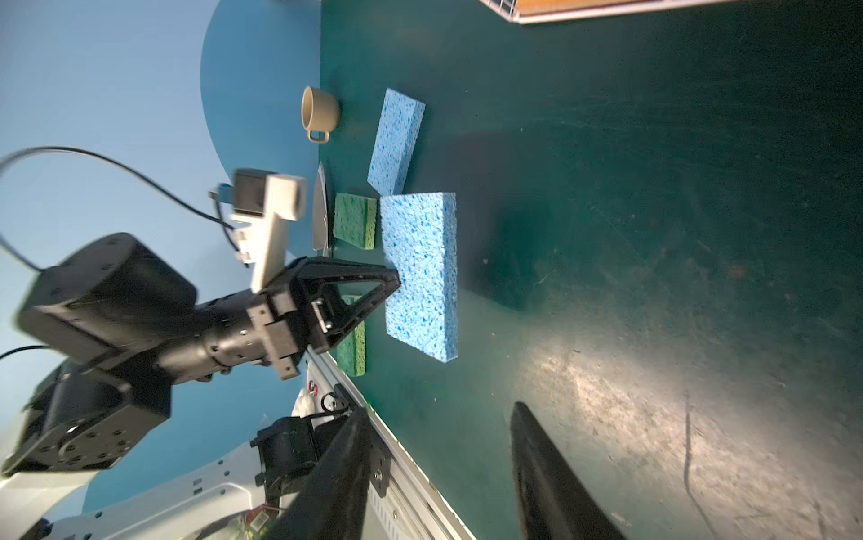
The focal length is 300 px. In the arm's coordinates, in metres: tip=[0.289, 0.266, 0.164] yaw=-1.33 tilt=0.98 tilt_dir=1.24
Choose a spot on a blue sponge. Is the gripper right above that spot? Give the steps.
Blue sponge: pixel (418, 218)
Spot straight below the gripper: (627, 341)
Gap right in the image ≈ -0.115 m
Gap up in the image ≈ 0.077 m
Image right, in the arm's axes = (cos(yaw), sin(yaw)) = (cos(-1.33), sin(-1.33)) = (0.238, -0.971)
Image up, in the arm's axes = (-sin(yaw), cos(yaw)) = (0.971, 0.238)
Move = gap right × image right + gap up × image up = -0.115 × (0.238, -0.971) + 0.077 × (0.971, 0.238) = (0.047, 0.130) m
New position = tip + move = (0.289, 0.266) + (0.047, 0.130) = (0.336, 0.396) m
Distance to move = √(0.047² + 0.130²) = 0.138 m
Lined up (within 0.02 m)? 0.138 ≥ 0.02, so no
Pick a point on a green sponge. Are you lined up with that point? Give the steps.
Green sponge: pixel (355, 218)
Spot straight below the gripper: (627, 341)
Gap right in the image ≈ -0.365 m
Gap up in the image ≈ 0.103 m
Image right, in the arm's axes = (cos(yaw), sin(yaw)) = (cos(-1.33), sin(-1.33)) = (0.238, -0.971)
Image up, in the arm's axes = (-sin(yaw), cos(yaw)) = (0.971, 0.238)
Move = gap right × image right + gap up × image up = -0.365 × (0.238, -0.971) + 0.103 × (0.971, 0.238) = (0.013, 0.379) m
New position = tip + move = (0.289, 0.266) + (0.013, 0.379) = (0.302, 0.645) m
Distance to move = √(0.013² + 0.379²) = 0.379 m
Lined up (within 0.02 m)? 0.379 ≥ 0.02, so no
